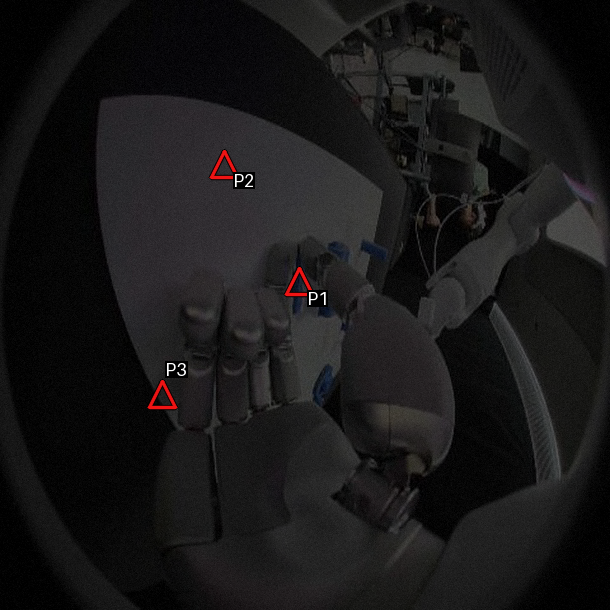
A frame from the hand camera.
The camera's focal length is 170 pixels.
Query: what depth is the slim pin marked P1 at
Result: 14.4 cm
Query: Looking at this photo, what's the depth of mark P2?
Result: 7.6 cm
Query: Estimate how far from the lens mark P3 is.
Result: 8.3 cm
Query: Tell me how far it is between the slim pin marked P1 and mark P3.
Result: 12.4 cm
